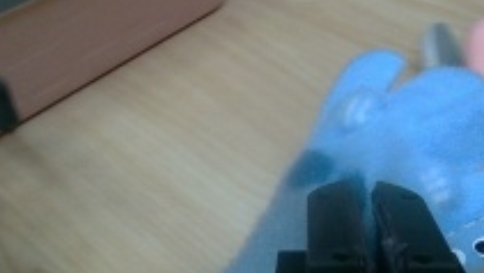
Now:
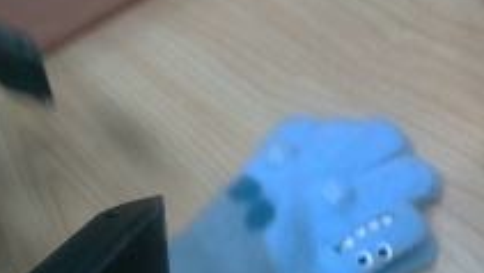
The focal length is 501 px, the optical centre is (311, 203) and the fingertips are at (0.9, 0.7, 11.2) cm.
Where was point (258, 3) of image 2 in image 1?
[222, 92]
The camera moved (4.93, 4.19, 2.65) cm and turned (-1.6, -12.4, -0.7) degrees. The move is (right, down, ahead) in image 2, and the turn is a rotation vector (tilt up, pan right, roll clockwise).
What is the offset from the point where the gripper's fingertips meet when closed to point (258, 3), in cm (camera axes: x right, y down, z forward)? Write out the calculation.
In image 1: (222, 92)
Lens distortion: small
Corrected for the turn = (222, 92) rotated by (1.6, 12.4, 0.7) degrees = (333, 78)
Parallax in x = 333 - 258 = 75 px
Pixels from centre = 333 - 311 = 22 px
Depth = (focal length * move right - pixels from centre * move ahead) / parallax = (501 * 4.93 - 22 * 2.65) / 75 = (2469.93 - 58.3) / 75 = 2411.63 / 75 = 32.2 cm
Right of the camera = (x - centre x) * depth / focal length = (258 - 311) * 32.2 / 501 = -3.4 cm
Down from the camera = (y - centre y) * depth / focal length = (3 - 203) * 32.2 / 501 = -12.9 cm
From the fingertips = (right, down, depth) - fingertips = (-3.4, -12.9, 32.2) - (0.9, 0.7, 11.2) = (-4.3, -13.6, 21.0) cm
Between the fingers? no
